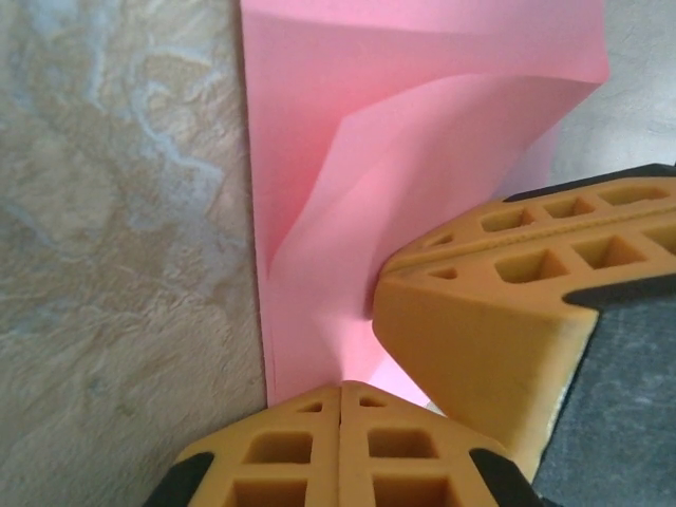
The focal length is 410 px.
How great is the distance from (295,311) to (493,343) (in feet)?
0.112

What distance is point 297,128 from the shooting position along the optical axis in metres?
0.061

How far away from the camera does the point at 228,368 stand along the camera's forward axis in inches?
2.76

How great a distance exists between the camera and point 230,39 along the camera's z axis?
0.051 metres

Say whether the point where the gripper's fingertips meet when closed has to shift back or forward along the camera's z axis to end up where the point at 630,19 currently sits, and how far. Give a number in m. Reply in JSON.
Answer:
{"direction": "forward", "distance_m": 0.025}

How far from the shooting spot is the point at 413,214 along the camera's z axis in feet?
0.287

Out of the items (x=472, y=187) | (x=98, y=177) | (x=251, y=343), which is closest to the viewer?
(x=98, y=177)

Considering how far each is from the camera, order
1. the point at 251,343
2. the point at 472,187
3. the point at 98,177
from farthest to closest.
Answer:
the point at 472,187 > the point at 251,343 > the point at 98,177

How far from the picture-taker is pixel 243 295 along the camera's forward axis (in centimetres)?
6.6

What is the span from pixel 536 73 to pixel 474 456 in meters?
0.086

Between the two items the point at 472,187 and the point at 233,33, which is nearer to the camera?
the point at 233,33

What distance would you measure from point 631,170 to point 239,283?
9.0 cm

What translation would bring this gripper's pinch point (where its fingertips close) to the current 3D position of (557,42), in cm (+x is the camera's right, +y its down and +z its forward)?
(5.3, -8.5, 0.5)

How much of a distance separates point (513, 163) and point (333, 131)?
0.201 ft

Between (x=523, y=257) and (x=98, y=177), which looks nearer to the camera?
(x=98, y=177)

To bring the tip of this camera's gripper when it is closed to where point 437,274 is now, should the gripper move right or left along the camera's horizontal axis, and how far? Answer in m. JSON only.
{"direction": "right", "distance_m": 0.019}

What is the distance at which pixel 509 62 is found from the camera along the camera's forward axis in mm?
90

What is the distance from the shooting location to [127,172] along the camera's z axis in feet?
0.160

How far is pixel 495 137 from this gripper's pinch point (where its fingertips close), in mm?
71

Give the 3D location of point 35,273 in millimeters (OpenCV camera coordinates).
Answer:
(-34, 3, 46)

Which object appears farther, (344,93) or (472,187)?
(472,187)

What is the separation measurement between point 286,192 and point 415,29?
0.117 feet

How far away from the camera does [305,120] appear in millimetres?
62

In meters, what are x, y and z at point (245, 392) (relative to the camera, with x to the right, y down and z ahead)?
(-0.016, 0.026, 0.075)

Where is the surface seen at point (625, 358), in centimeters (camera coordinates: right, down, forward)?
(4.0, 1.5, 5.6)

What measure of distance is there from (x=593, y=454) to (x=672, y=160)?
8.39 inches

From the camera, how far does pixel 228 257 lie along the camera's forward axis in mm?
62
